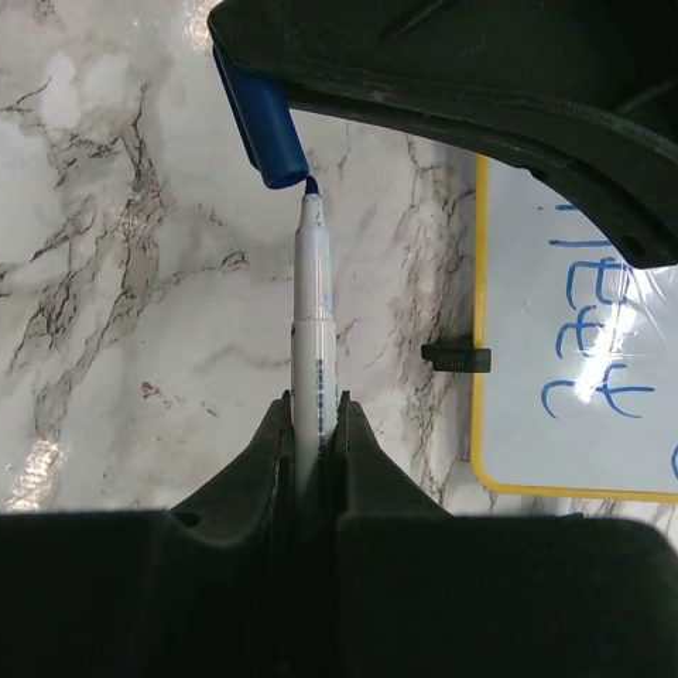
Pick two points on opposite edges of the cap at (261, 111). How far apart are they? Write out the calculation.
Real span ≈ 1.2 cm
Opposite edges: (236, 120), (286, 103)
Span in the image = √((286 - 236)² + (120 - 103)²) = 53 px
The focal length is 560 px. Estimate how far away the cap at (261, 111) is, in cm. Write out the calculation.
Depth = focal length × real span / span in the image = 560 × 1.2 / 53 = 12.7 cm
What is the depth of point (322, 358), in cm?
11.7
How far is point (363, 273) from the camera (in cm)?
29.4
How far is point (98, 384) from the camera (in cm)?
22.9
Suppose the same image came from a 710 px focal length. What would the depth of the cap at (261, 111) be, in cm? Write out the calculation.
Depth = focal length × real span / span in the image = 710 × 1.2 / 53 = 16.1 cm
